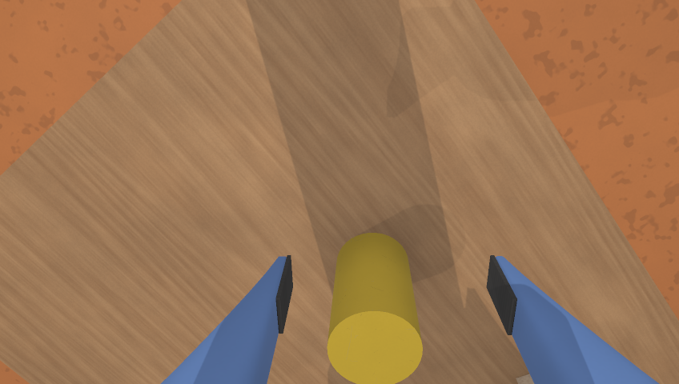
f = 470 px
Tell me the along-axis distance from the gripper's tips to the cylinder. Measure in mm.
30 mm.

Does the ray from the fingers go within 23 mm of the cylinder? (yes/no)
No.

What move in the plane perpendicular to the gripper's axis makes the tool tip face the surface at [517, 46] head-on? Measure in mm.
Right 63 mm, up 59 mm.

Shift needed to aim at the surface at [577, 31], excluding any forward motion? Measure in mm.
Right 89 mm, up 65 mm.

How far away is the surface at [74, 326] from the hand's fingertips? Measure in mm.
239 mm.

